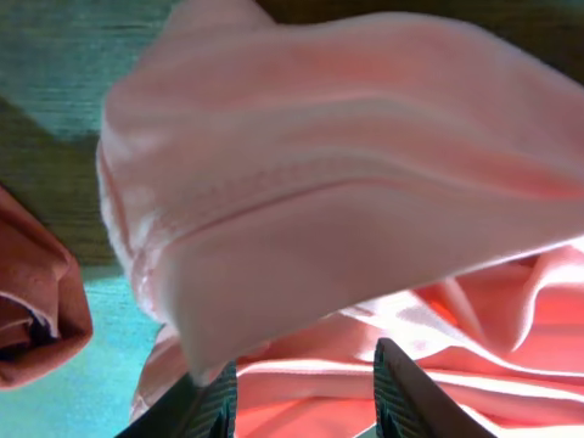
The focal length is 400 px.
[request] Estimate how far the spot at (158, 410) lies from the spot at (380, 170) in the physical scene.
[reply] 0.054 m
[request] Tell me whether the spot at (479, 35) is closer to the camera than the spot at (436, 312). Answer yes or no.
[reply] yes
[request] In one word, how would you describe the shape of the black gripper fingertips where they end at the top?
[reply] Pointed
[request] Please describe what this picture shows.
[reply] The picture shows a close view of crumpled pink fabric in front of black gripper fingers, with a brownish-red piece of cloth at the left on a dark and turquoise surface.
[request] distance from the spot at (542, 186) to the spot at (436, 312)?
[reply] 0.051 m
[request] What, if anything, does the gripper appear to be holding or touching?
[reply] Pink fabric
